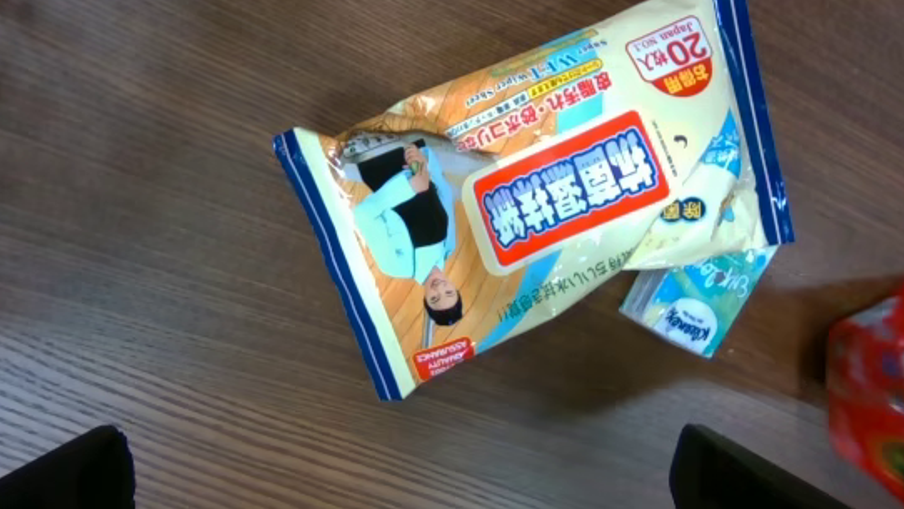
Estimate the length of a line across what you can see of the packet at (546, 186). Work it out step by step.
Physical span: about 21.7 cm
Opposite edges: (330, 270), (764, 102)
Span in the image = sqrt((764 - 330)^2 + (270 - 102)^2) = 465 px
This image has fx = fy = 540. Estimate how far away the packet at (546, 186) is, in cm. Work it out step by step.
Depth = focal length * physical span / span in the image = 540 * 21.7 / 465 = 25.2 cm
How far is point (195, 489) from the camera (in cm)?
29.2
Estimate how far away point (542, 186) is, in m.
0.247
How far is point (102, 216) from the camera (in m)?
0.251
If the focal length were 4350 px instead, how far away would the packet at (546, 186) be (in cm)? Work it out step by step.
Depth = focal length * physical span / span in the image = 4350 * 21.7 / 465 = 203.0 cm
